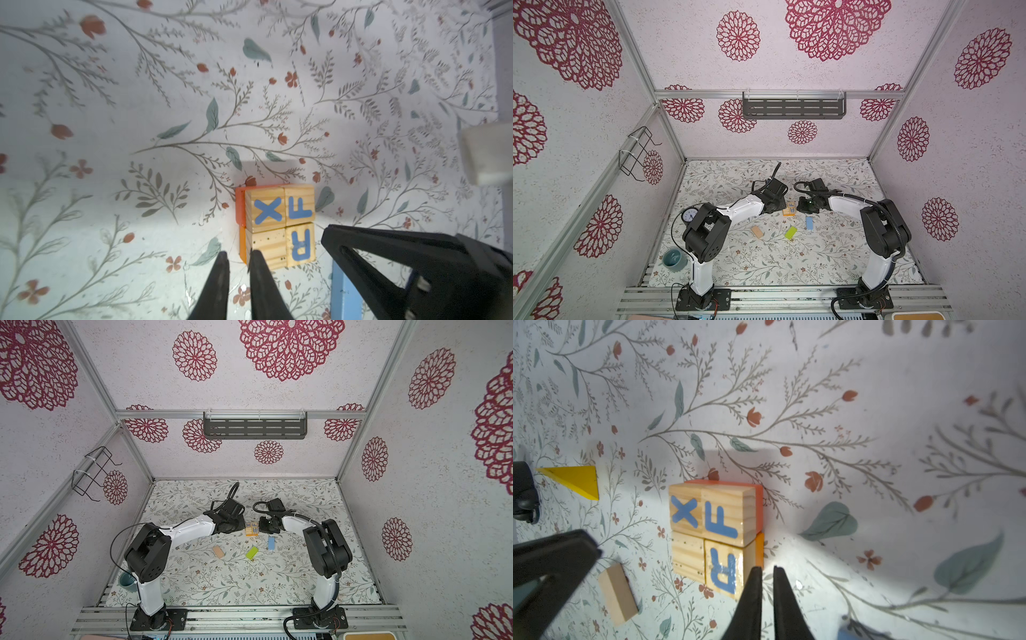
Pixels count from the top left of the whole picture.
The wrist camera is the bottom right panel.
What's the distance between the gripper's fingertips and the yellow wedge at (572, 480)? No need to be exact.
0.25 m

